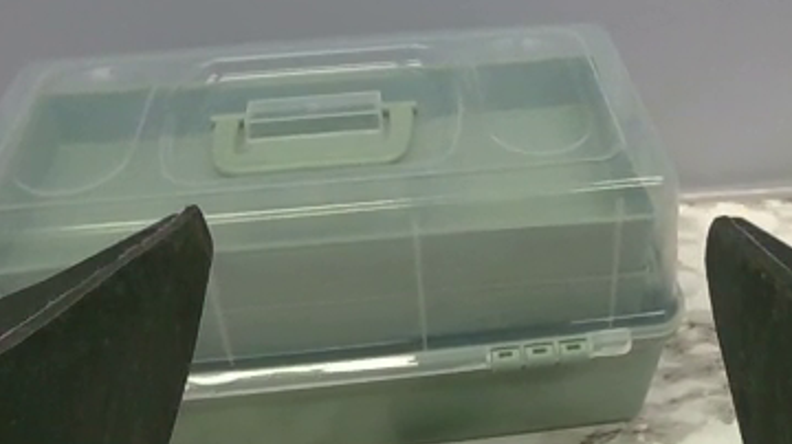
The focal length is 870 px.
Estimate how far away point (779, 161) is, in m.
0.780
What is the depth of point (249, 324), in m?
0.474
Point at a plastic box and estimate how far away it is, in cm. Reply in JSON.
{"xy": [441, 209], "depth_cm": 45.7}
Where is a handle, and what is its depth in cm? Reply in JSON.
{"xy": [309, 132], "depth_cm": 50.6}
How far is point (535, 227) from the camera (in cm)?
46.6
